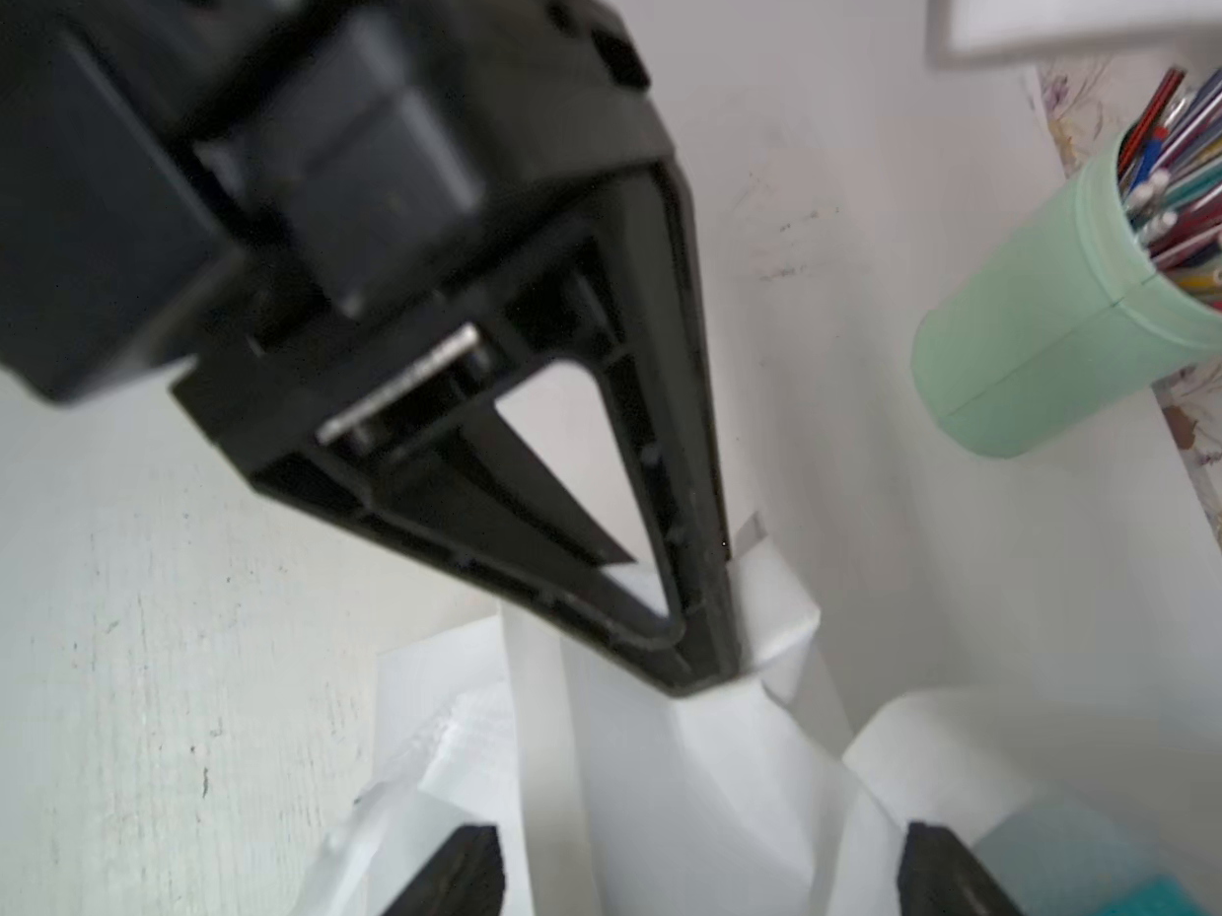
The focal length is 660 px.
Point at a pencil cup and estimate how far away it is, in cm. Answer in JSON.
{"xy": [1070, 324], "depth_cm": 31.3}
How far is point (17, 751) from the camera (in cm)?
26.3
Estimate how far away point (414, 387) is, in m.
0.083
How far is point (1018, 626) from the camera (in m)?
0.385
